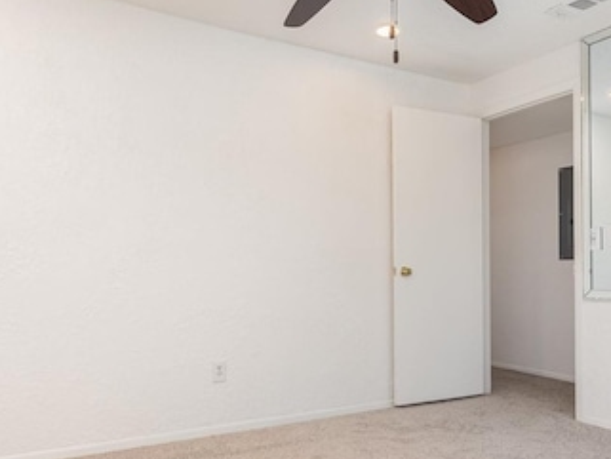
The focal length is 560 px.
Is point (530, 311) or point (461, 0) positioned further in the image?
point (530, 311)

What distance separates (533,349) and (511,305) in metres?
0.47

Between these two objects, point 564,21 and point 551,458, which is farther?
point 564,21

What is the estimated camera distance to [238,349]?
3.30 m

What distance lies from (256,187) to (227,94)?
57 cm

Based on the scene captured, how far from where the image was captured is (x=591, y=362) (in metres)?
3.37

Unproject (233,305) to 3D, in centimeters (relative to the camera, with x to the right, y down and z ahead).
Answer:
(-42, 45, 331)

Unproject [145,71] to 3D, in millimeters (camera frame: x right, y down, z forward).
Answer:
(-867, -857, 3154)

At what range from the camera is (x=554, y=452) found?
9.17ft

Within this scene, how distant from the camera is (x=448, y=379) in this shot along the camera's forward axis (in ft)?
13.0

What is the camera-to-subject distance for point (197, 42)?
3.30 metres

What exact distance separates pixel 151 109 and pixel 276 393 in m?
1.80

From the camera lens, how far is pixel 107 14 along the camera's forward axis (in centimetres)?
307

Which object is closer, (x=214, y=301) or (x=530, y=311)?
(x=214, y=301)

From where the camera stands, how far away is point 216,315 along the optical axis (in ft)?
10.7

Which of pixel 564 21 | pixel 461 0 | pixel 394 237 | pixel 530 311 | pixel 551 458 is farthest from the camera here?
pixel 530 311

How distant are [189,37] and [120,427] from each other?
2.17 m

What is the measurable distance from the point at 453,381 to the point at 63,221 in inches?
109

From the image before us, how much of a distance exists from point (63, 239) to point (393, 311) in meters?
2.11

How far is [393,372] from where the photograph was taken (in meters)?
3.81

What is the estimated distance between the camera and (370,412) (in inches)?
143

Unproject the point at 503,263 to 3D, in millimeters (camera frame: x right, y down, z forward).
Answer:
(1981, 347, 5550)

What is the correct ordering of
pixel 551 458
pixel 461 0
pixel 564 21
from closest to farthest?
pixel 461 0, pixel 551 458, pixel 564 21
